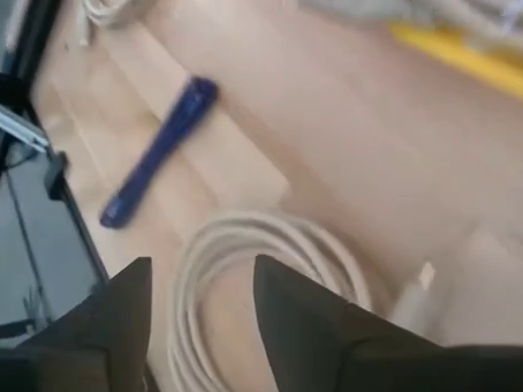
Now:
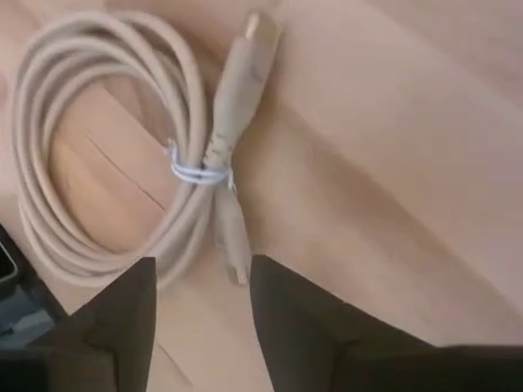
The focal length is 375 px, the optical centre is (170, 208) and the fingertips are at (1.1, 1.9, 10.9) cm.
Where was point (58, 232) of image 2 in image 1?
[204, 383]
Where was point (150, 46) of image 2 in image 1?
[319, 252]
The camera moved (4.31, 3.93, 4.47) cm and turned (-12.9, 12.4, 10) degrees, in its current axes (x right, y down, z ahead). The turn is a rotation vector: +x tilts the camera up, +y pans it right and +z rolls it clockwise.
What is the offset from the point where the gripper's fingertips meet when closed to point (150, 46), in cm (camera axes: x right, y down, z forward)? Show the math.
Same point in image 1: (319, 252)
Lens distortion: small
Without the rotation = (319, 252) rotated by (12.9, -12.4, -10) degrees = (230, 149)
Shift in y = 149 − 46 = 103 px
Pixels from centre = 149 − 208 = -59 px
Depth = (focal length × move down − pixels from centre × move ahead) ÷ shift = (375 × 3.93 − (-59) × 4.47) ÷ 103 = (1473.75 − (-263.73)) ÷ 103 = 1737.48 ÷ 103 = 16.9 cm
Right of the camera = (x − centre x) × depth ÷ focal length = (150 − 170) × 16.9 ÷ 375 = -0.9 cm
Down from the camera = (y − centre y) × depth ÷ focal length = (46 − 208) × 16.9 ÷ 375 = -7.3 cm
From the fingertips = (right, down, depth) − fingertips = (-0.9, -7.3, 16.9) − (1.1, 1.9, 10.9) = (-2.0, -9.2, 6.0) cm
Would the fingertips close on that exact spot? no
